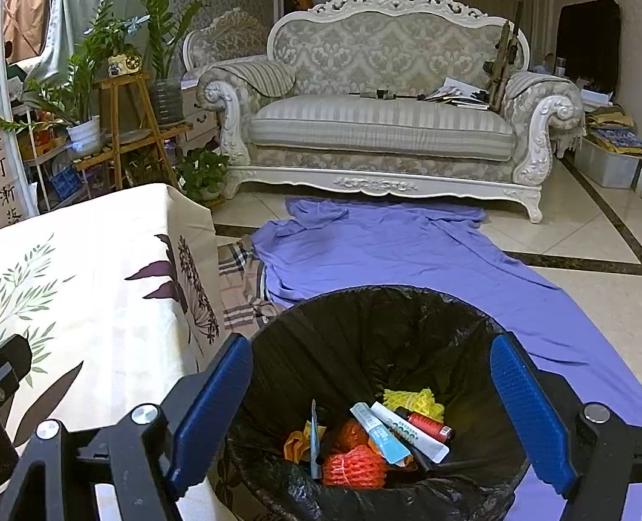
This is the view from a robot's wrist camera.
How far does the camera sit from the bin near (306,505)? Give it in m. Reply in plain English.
The bin near (306,505) has a depth from the camera of 0.23 m.
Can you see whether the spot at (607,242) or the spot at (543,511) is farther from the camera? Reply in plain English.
Between the spot at (607,242) and the spot at (543,511), the more distant from the lens is the spot at (607,242).
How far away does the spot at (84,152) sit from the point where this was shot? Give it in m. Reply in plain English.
The estimated depth of the spot at (84,152) from the camera is 1.25 m.
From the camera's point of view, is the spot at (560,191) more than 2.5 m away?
No.
